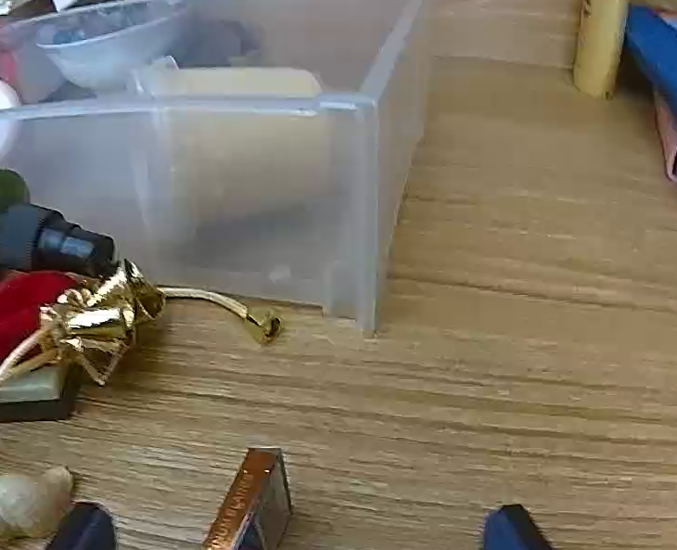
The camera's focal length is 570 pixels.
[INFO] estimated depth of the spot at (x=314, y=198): 16 centimetres
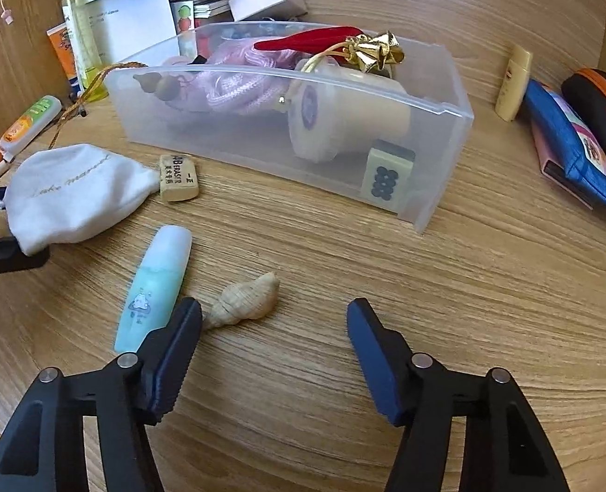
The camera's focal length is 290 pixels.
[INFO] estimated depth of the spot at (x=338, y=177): 16 centimetres
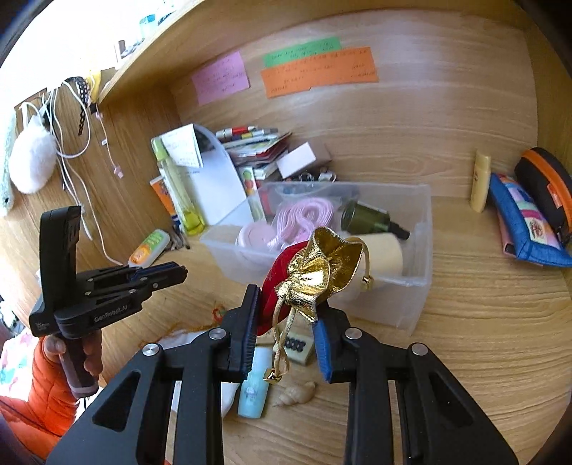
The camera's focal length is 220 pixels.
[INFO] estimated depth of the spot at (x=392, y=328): 18 centimetres
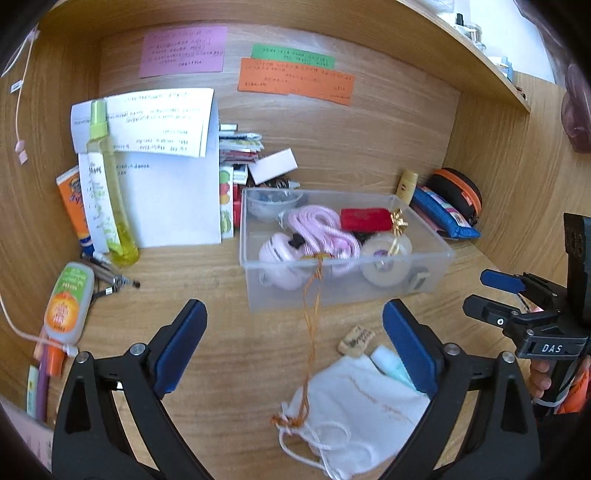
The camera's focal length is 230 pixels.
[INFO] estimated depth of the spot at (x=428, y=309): 26 centimetres
